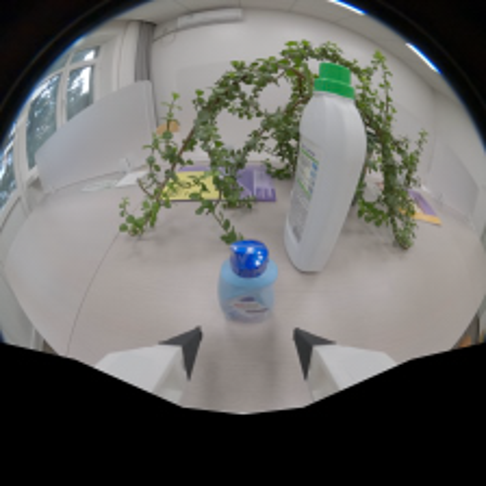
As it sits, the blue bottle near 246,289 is 11cm tall.
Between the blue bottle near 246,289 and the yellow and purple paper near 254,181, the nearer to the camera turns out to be the blue bottle.
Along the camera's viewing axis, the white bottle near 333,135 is 13cm out.
